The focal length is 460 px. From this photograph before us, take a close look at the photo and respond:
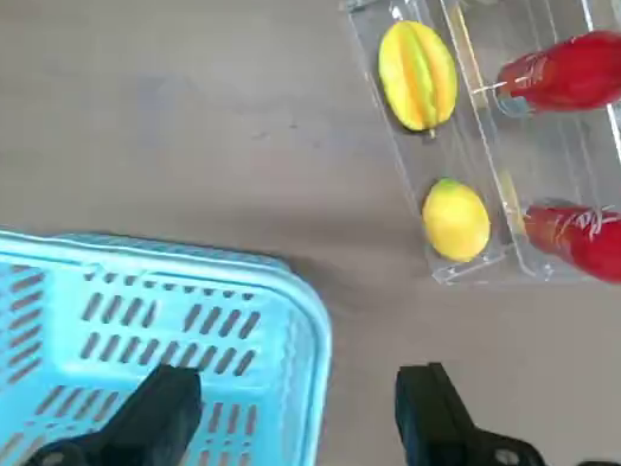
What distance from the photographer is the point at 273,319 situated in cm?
52.3

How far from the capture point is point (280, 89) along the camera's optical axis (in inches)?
18.89

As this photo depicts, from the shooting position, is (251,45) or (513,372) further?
(513,372)

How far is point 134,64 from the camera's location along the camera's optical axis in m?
0.47

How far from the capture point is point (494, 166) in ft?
1.64

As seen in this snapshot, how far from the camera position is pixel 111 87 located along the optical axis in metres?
0.48

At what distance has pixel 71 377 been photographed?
526mm

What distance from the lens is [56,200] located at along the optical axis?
1.637 feet

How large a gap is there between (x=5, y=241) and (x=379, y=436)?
1.472ft

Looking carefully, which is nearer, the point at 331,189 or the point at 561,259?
the point at 561,259

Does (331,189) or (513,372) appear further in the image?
(513,372)

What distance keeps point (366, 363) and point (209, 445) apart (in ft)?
0.64

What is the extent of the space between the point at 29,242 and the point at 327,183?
0.926 feet

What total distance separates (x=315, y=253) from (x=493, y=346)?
24.2cm

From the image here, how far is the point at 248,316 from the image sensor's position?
1.720 ft

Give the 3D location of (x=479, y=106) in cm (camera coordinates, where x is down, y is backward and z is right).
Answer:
(-13.7, -48.5, 18.3)

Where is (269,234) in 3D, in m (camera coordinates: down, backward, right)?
(0.001, -0.509, -0.044)
